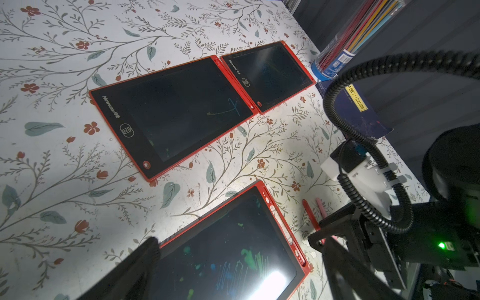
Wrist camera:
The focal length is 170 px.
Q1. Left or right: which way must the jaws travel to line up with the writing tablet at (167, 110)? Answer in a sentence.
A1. To reach the writing tablet at (167, 110), the hand has to go left.

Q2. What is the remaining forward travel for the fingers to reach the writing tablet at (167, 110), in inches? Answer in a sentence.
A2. The along-axis distance from the fingertips to the writing tablet at (167, 110) works out to 7.6 inches.

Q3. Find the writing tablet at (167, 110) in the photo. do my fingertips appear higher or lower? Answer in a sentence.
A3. In the photo, the fingertips appear lower than the writing tablet at (167, 110).

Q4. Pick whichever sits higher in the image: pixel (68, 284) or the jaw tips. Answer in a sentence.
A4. The jaw tips are higher in the image.

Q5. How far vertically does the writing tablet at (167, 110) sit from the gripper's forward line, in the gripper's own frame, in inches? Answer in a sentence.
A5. In the gripper's frame, the writing tablet at (167, 110) sits relative to its pointing line, up or down, at 0.8 inches up.

